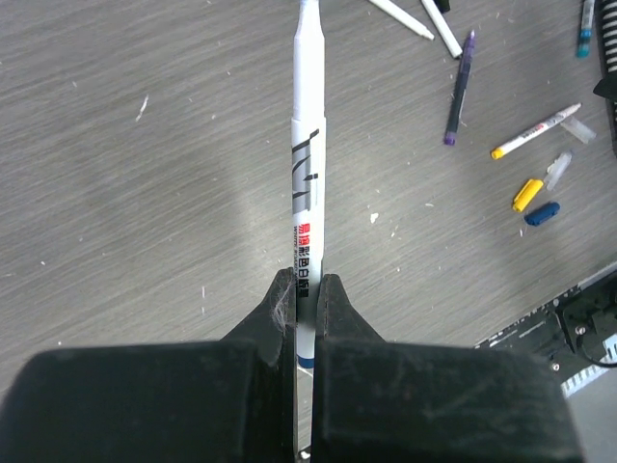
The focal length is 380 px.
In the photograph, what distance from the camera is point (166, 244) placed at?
0.35 metres

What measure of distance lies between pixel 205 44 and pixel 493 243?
36.3 centimetres

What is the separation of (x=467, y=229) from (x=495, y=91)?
0.502ft

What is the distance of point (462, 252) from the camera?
418 mm

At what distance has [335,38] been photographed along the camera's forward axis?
0.36 meters

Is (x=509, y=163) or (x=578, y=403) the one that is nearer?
(x=509, y=163)

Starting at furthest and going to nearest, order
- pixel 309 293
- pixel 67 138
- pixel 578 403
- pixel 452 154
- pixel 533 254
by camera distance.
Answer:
pixel 578 403 > pixel 533 254 > pixel 452 154 > pixel 67 138 > pixel 309 293

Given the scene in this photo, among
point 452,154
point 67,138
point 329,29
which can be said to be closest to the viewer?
point 67,138

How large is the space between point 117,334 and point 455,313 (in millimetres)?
350

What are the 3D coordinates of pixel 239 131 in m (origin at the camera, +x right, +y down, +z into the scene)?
(-0.064, -0.094, 0.351)

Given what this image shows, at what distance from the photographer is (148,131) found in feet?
1.09

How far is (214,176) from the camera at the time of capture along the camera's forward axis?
0.35m

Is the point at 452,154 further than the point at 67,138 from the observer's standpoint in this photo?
Yes

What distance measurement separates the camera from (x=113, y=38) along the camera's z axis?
319 millimetres

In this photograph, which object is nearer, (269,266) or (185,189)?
(185,189)

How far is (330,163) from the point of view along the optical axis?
374 mm

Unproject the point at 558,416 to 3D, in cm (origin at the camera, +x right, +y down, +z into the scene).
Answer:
(2.2, 1.6, 3.3)

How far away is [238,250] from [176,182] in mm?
84

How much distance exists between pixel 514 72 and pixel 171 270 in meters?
0.42

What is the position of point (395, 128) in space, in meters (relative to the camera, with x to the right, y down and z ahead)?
(0.089, -0.107, 0.386)

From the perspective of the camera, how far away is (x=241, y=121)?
1.150ft

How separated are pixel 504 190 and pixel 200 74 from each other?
343 millimetres

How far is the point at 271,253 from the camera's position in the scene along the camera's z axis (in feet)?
1.21
